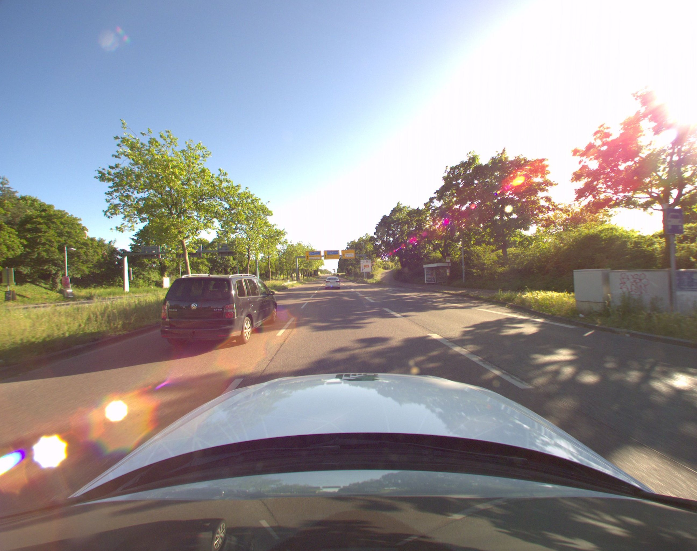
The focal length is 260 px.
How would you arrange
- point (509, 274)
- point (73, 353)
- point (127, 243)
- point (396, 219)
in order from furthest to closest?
1. point (127, 243)
2. point (396, 219)
3. point (509, 274)
4. point (73, 353)

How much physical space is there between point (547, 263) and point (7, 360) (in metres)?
22.3

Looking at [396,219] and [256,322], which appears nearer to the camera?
[256,322]

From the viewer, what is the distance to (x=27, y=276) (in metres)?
31.4

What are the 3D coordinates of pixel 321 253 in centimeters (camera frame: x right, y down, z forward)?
(-710, -442, 5732)

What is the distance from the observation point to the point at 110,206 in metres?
14.2

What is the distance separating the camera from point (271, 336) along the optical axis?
6.41m

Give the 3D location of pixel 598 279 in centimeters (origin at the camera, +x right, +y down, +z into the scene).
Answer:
(730, 16, 778)

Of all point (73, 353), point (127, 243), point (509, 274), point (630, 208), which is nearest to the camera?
point (73, 353)

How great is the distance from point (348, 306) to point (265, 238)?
31.7 metres

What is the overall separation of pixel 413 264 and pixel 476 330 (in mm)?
34180

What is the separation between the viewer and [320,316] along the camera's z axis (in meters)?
9.74

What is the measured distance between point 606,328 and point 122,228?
66.8 feet

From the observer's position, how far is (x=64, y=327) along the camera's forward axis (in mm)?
5946

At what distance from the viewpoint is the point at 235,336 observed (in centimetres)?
552

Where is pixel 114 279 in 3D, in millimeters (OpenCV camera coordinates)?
(-43415, 958, 47479)

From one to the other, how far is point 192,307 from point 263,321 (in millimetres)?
3219

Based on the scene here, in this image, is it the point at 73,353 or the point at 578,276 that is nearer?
the point at 73,353

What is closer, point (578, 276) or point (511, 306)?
point (578, 276)

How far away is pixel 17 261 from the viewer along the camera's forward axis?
29.8m

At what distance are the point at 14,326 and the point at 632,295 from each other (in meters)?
14.4

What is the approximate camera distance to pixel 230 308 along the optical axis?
5236 millimetres

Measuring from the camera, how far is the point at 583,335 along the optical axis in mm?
5884
